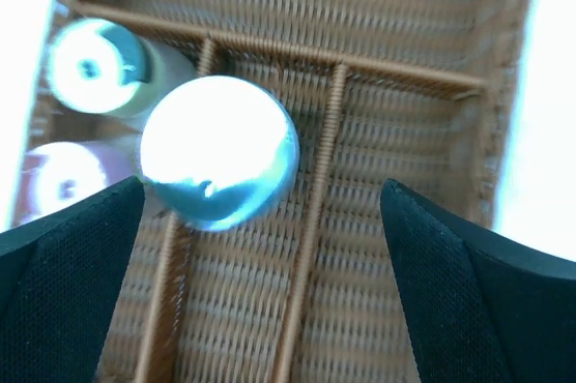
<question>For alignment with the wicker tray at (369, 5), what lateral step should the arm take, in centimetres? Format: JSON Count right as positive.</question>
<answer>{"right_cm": 7.2}</answer>
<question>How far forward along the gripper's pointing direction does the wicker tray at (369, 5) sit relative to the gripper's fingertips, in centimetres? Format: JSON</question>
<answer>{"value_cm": 18.3}</answer>
